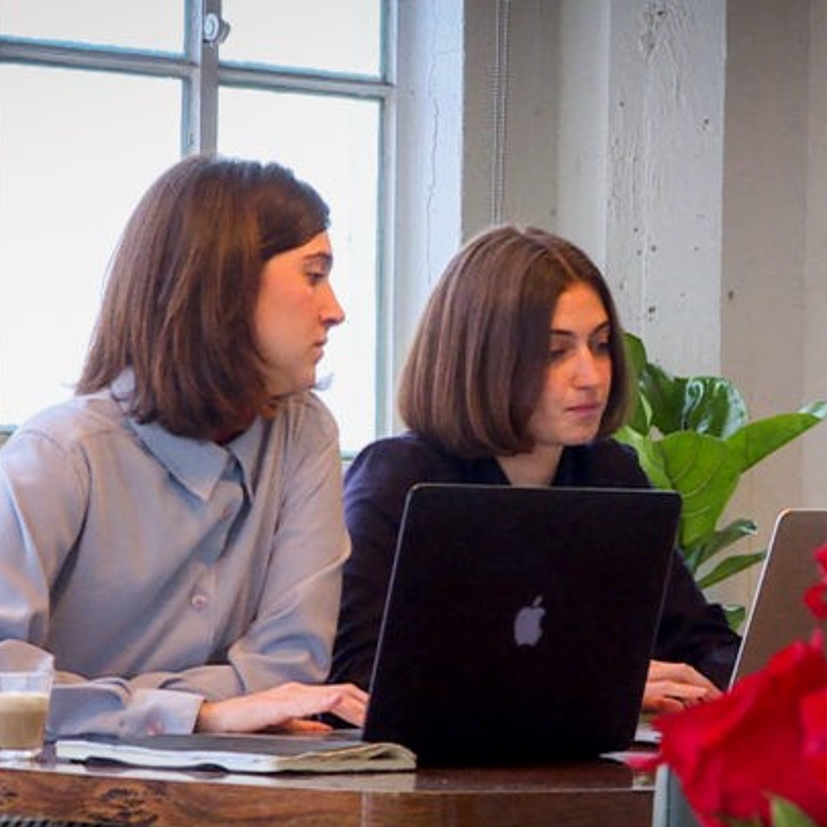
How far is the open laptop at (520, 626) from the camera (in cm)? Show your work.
Opposite edges: (381, 624), (659, 624)
True size ≈ 22.2 cm
Size in pixels = 659 − 381 = 278 px
Focal length ≈ 3740 px
Depth = focal length × true size / size in pixels = 3740 × 22.2 / 278 = 298.7 cm
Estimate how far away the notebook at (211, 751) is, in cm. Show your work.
Opposite edges: (56, 758), (411, 751)
True size ≈ 27.7 cm
Size in pixels = √((411 − 56)² + (758 − 751)²) = 355 px
Depth = focal length × true size / size in pixels = 3740 × 27.7 / 355 = 291.8 cm
